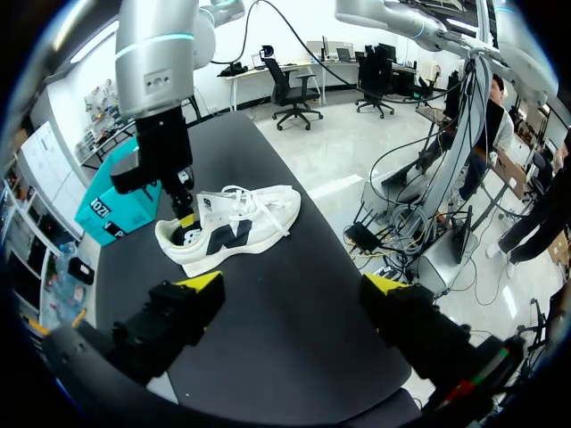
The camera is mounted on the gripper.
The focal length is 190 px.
- the spot at (380, 180) vs the spot at (259, 108) farther: the spot at (259, 108)
- the spot at (372, 242) vs the spot at (290, 135) farther: the spot at (290, 135)
- the spot at (228, 176) vs the spot at (304, 118) farther: the spot at (304, 118)
- camera range to the spot at (169, 201): 48.0 centimetres
